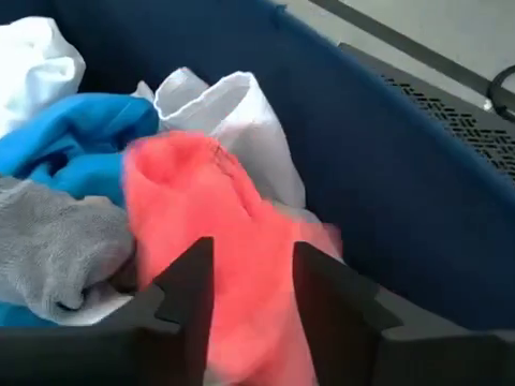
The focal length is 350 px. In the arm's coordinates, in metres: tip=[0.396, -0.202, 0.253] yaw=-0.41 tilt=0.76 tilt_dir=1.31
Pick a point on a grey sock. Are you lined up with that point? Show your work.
Grey sock: at (5, 247)
Spot straight below the gripper: (258, 267)
Gap right in the image ≈ -0.095 m
Gap up in the image ≈ 0.007 m
Image right, in the arm's axes = (cos(yaw), sin(yaw)) = (cos(-0.41), sin(-0.41)) = (0.917, -0.399)
Image up, in the arm's axes = (-sin(yaw), cos(yaw)) = (0.399, 0.917)
Move = gap right · image right + gap up · image up = -0.095 · (0.917, -0.399) + 0.007 · (0.399, 0.917) = (-0.084, 0.044) m
Goal = tip + move = (0.396, -0.202) + (-0.084, 0.044) = (0.312, -0.158) m
Length of the move = √((-0.084)² + 0.044²) = 0.095 m
Lined up (within 0.02 m)? 0.095 ≥ 0.02, so no
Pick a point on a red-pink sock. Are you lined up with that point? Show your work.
Red-pink sock: at (199, 224)
Spot straight below the gripper: (258, 267)
Gap right in the image ≈ -0.021 m
Gap up in the image ≈ 0.016 m
Image right, in the arm's axes = (cos(yaw), sin(yaw)) = (cos(-0.41), sin(-0.41)) = (0.917, -0.399)
Image up, in the arm's axes = (-sin(yaw), cos(yaw)) = (0.399, 0.917)
Move = gap right · image right + gap up · image up = -0.021 · (0.917, -0.399) + 0.016 · (0.399, 0.917) = (-0.013, 0.023) m
Goal = tip + move = (0.396, -0.202) + (-0.013, 0.023) = (0.383, -0.179) m
Length of the move = √((-0.013)² + 0.023²) = 0.026 m
Lined up (within 0.02 m)? 0.026 ≥ 0.02, so no
